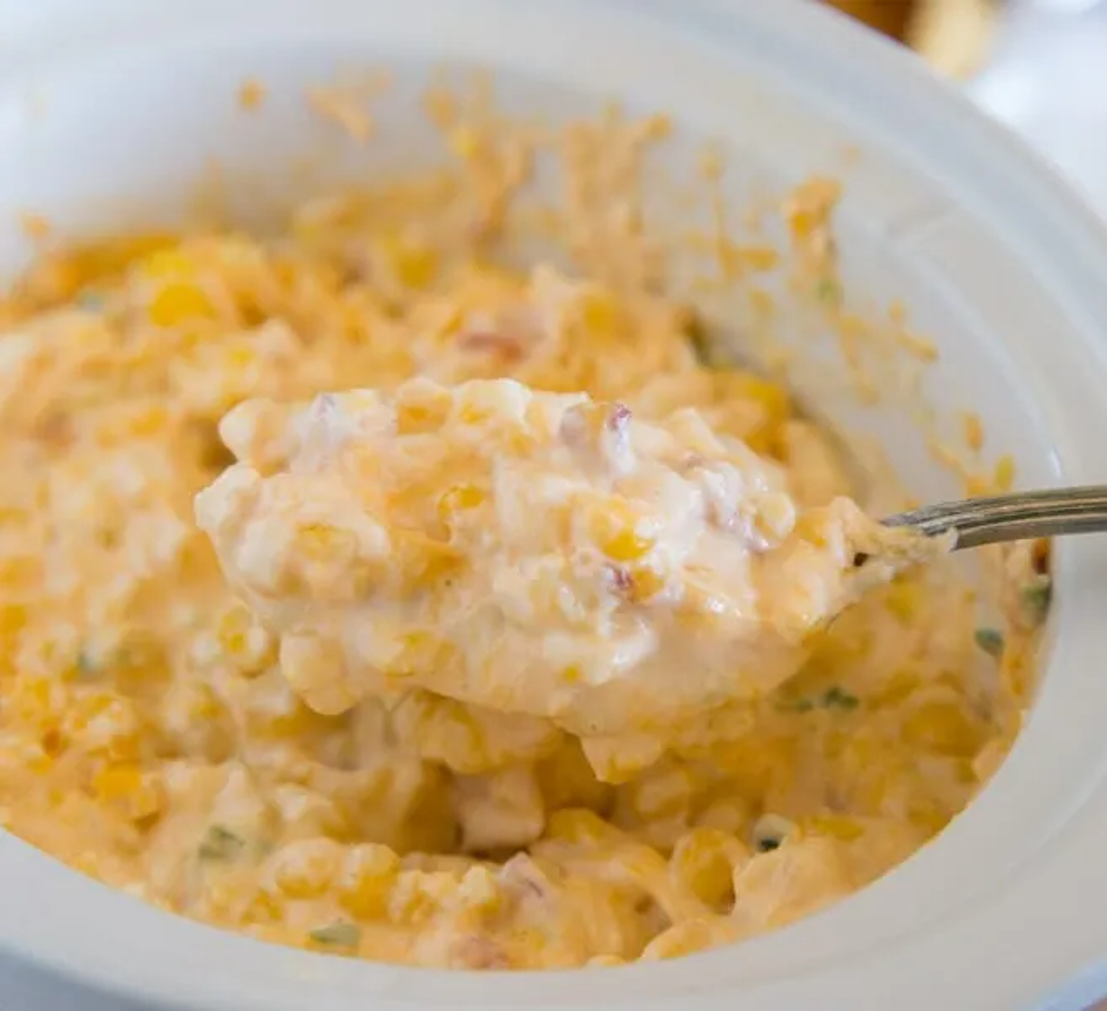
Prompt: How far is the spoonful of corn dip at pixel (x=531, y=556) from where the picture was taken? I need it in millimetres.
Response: 206 millimetres

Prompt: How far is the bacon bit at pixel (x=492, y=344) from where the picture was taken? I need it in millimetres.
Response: 265 millimetres

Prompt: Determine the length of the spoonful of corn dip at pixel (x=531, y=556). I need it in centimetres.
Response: 7.5 centimetres

